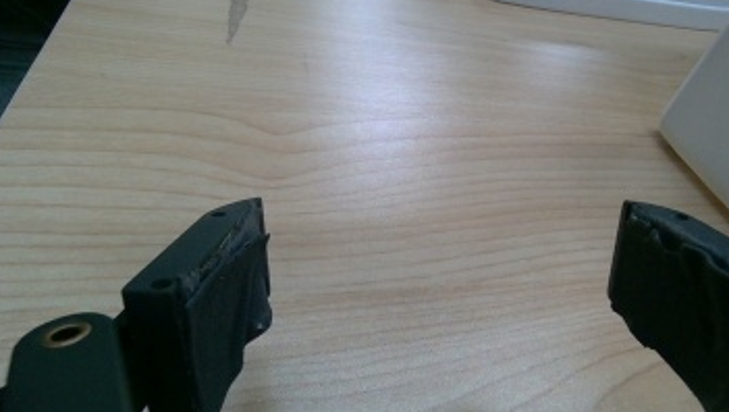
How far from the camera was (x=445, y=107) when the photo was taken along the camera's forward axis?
0.706 ft

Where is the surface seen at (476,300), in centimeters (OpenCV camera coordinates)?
(3.6, 3.0, 14.2)

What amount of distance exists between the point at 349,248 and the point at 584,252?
0.09 meters

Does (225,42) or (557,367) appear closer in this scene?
(557,367)

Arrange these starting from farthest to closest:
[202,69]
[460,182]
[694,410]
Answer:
[202,69] > [460,182] > [694,410]

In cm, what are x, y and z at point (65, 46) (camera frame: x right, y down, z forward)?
(-12.4, -6.6, 19.7)

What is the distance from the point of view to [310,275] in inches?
5.48

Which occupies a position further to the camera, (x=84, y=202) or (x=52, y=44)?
(x=52, y=44)

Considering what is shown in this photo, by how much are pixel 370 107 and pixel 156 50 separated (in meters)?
0.10

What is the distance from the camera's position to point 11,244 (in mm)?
131

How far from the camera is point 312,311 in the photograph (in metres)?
0.13

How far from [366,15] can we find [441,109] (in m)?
0.09

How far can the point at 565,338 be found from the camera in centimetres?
13.8

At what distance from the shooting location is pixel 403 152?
0.612ft

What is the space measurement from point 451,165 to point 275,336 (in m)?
0.10

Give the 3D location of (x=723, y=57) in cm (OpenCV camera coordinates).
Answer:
(15.9, -6.6, 19.0)

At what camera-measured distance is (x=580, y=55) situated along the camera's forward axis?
0.940ft

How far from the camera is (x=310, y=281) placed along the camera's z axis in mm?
138

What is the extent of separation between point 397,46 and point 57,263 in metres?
0.19

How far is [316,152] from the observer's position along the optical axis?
0.18 metres

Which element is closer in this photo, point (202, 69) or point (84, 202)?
point (84, 202)

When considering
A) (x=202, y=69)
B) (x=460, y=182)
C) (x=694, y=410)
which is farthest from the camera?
(x=202, y=69)

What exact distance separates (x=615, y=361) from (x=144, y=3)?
25.9cm
